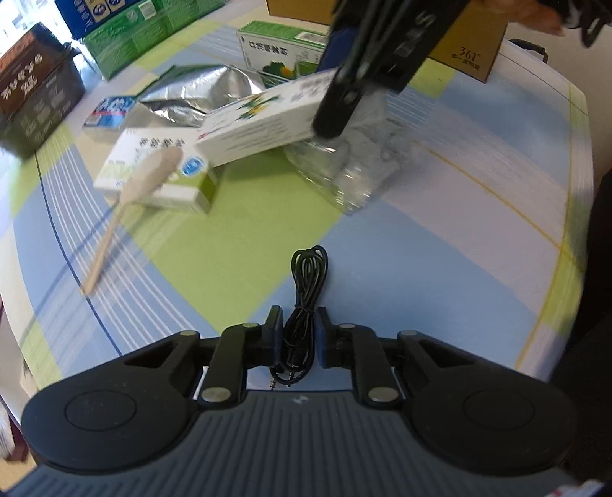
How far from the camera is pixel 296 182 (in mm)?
219

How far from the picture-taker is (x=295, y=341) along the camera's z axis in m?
0.155

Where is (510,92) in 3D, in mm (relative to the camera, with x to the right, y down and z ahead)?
(266, -193, 250)

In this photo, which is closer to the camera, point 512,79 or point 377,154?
point 377,154

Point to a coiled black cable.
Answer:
(306, 283)

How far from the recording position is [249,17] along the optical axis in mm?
351

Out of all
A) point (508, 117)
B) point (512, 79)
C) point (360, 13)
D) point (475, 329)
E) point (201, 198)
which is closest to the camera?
point (360, 13)

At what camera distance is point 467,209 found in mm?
197

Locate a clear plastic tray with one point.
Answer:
(344,172)

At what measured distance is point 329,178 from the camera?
0.205 m

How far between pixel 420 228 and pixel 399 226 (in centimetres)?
1.7

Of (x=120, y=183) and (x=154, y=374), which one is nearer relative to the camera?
(x=154, y=374)

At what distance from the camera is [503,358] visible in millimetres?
152

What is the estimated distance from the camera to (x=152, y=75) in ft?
1.017

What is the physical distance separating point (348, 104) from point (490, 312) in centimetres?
16.6

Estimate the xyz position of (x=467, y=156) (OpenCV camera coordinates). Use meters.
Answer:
(0.149, -0.079, 0.216)

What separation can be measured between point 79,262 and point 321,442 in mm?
270

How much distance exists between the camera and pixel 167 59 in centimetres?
32.2

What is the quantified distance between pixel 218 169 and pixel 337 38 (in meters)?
0.136
